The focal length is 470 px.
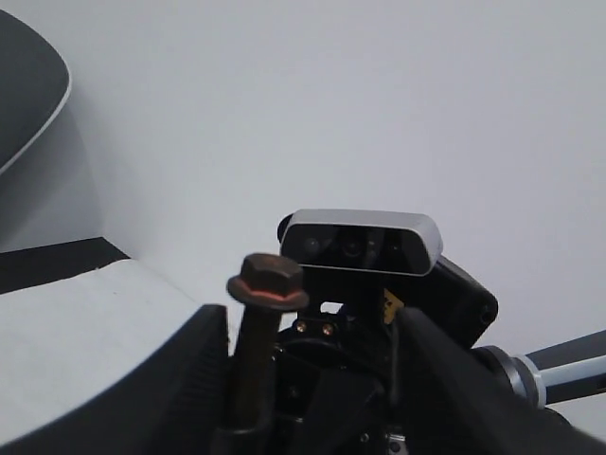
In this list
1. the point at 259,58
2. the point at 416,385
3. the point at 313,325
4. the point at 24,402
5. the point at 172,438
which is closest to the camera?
the point at 172,438

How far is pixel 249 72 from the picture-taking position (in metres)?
0.574

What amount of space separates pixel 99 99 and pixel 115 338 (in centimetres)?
31.5

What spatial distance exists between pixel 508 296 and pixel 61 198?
60.3 centimetres

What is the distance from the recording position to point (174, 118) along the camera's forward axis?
1.984 ft

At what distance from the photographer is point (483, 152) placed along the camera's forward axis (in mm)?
517

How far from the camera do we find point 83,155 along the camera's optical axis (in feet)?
2.133

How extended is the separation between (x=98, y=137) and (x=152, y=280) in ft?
0.677

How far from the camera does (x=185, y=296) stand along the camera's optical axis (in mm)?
641

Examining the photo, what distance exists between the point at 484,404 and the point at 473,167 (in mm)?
477

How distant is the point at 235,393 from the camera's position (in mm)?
108

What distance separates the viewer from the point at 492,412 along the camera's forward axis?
73 mm

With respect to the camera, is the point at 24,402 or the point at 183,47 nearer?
the point at 24,402

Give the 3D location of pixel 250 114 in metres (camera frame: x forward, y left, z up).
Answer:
(0.578, 0.066, 0.115)

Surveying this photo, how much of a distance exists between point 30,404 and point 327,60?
0.458 metres

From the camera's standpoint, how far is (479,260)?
528 millimetres

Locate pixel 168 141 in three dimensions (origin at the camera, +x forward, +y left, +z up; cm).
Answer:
(61.2, 17.7, 8.5)

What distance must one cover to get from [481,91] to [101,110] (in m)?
0.478

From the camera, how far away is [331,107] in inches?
21.76

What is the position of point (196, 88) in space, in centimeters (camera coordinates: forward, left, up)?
(59.1, 13.5, 14.9)

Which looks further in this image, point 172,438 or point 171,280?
point 171,280

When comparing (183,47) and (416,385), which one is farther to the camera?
(183,47)

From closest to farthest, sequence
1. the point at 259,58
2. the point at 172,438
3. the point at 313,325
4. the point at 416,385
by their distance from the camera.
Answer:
the point at 172,438 → the point at 416,385 → the point at 313,325 → the point at 259,58
